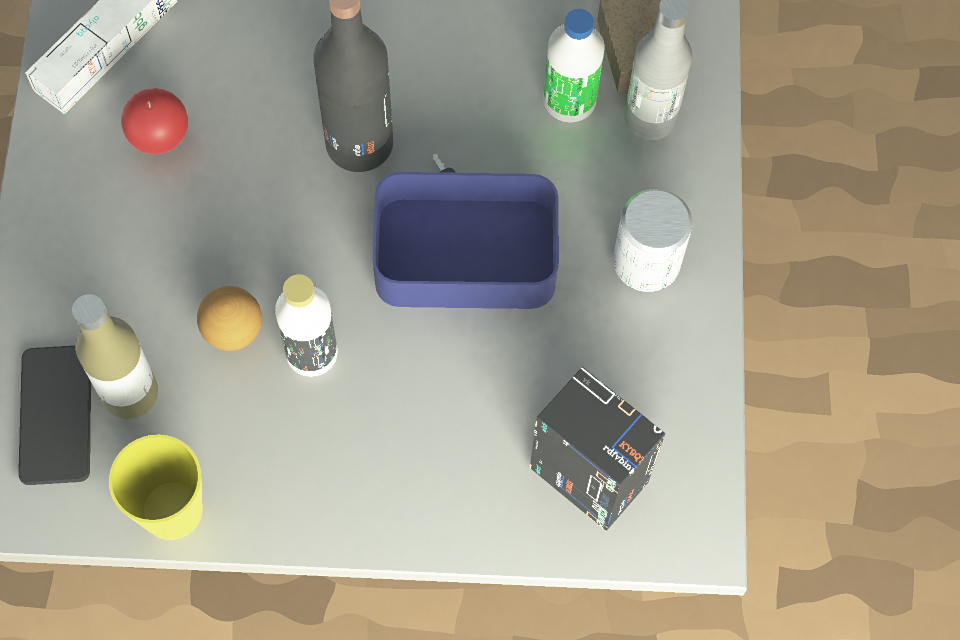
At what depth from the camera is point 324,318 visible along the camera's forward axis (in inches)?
70.26

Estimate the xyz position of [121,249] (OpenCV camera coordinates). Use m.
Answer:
(-0.390, -0.077, 1.947)

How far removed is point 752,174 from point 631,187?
77.5cm

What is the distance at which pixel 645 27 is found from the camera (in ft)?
6.591

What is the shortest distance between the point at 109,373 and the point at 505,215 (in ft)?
1.564

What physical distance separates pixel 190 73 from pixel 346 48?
32.0 centimetres

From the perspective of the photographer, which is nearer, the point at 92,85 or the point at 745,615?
the point at 92,85

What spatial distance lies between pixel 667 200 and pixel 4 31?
4.469 ft

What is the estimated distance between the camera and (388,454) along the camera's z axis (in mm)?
1864

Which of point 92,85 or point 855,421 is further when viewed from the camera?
point 855,421

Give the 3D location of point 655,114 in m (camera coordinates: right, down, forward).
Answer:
(0.191, -0.224, 1.950)

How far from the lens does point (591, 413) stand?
1.709 m

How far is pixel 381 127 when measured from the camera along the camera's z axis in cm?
191.5

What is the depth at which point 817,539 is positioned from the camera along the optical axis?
2.503 metres

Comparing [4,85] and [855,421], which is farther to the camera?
[4,85]

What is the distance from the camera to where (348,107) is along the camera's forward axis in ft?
6.063

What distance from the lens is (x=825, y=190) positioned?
270.6cm
